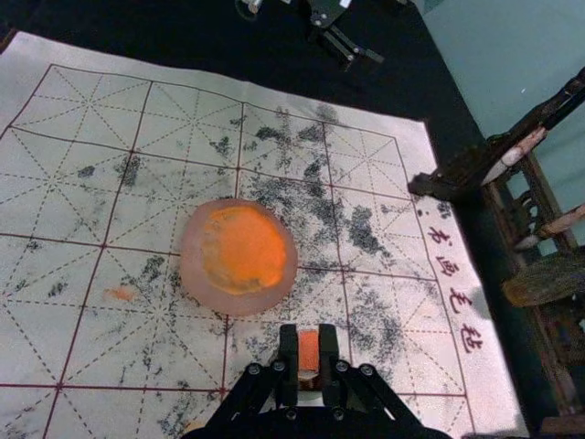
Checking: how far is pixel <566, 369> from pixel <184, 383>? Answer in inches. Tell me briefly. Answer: Around 10.7 inches.
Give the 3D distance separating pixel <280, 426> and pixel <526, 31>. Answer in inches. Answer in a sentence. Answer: It comes to 22.8 inches.
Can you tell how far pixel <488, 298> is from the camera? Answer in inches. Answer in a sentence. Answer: The camera is 13.9 inches from pixel <488, 298>.
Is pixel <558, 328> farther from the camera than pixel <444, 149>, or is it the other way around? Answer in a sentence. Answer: Pixel <444, 149> is the farther one.
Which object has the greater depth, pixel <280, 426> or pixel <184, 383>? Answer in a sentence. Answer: It would be pixel <184, 383>.
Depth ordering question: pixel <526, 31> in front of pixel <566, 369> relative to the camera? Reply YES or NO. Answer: NO
